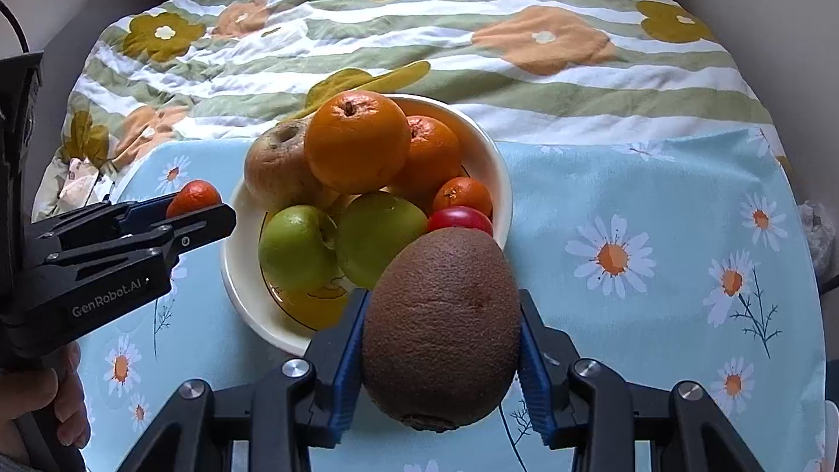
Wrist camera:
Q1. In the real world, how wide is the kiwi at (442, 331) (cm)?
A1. 4.4

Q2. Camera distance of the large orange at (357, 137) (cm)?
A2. 17.3

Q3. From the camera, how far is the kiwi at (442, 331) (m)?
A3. 0.089

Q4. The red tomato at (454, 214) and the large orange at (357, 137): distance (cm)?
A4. 6.4

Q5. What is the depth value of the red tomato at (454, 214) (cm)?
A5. 18.7

